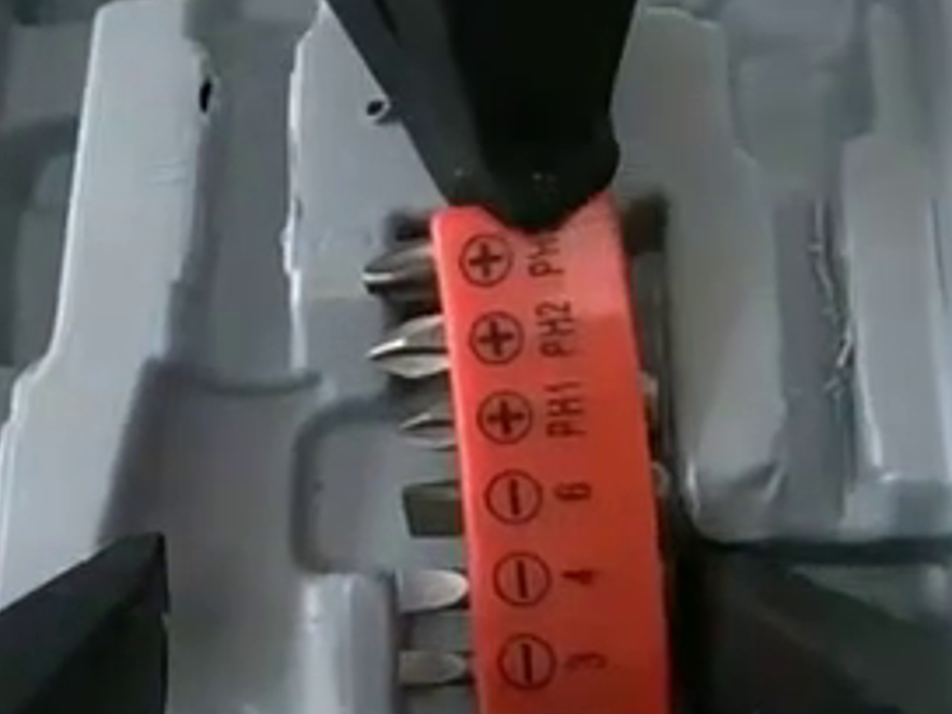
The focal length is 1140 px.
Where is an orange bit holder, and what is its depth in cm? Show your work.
Position in the image: (551, 502)
Opposite edges: (458, 480), (650, 461)
Size in pixels = √((650 - 458)² + (480 - 461)²) = 193 px
Physical size ≈ 1.7 cm
Depth = focal length · physical size / size in pixels = 1140 · 1.7 / 193 = 10.0 cm
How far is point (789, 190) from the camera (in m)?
0.111
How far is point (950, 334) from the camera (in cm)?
10.0
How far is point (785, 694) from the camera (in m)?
0.085
